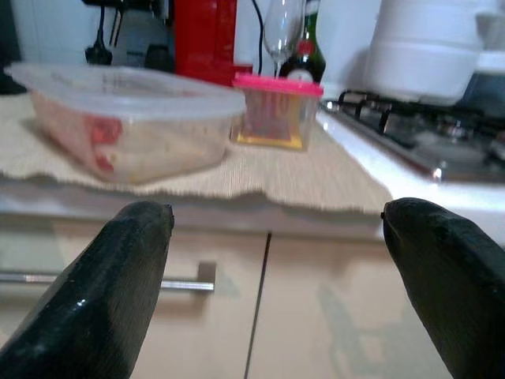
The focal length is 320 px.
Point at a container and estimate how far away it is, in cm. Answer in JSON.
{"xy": [127, 118], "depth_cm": 20.0}
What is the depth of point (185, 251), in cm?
26.3
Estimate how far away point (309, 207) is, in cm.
23.5
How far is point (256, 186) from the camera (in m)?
0.239
